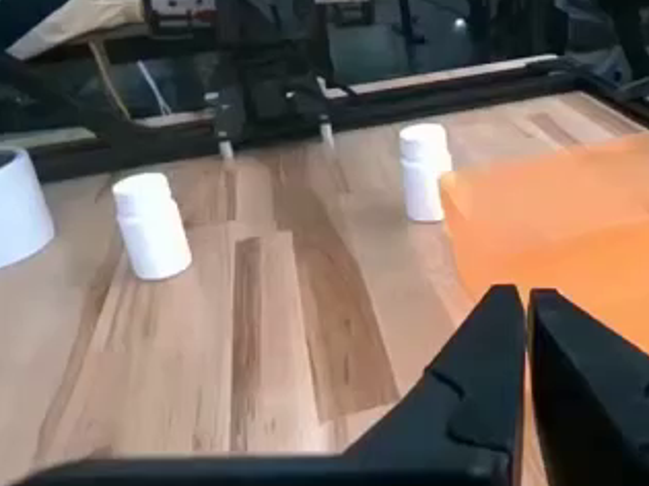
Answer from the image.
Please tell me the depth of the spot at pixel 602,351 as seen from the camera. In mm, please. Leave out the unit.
75
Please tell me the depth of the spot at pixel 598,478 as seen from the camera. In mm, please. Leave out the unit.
65
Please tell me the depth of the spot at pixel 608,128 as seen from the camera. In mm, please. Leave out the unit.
635
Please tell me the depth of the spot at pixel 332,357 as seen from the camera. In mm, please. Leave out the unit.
405
